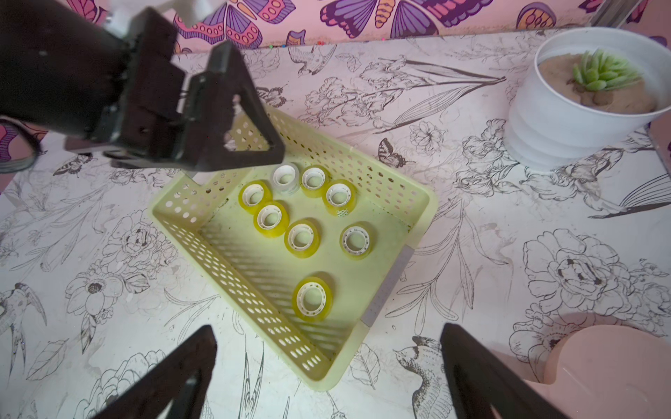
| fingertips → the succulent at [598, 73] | 36 centimetres |
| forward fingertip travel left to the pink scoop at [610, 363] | 8 centimetres |
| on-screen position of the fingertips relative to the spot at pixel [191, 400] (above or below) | above |
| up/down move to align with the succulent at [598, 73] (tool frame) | up: 9 centimetres |
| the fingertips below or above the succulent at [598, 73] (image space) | below |
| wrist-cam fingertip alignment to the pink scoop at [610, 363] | right: 27 centimetres, down: 14 centimetres |
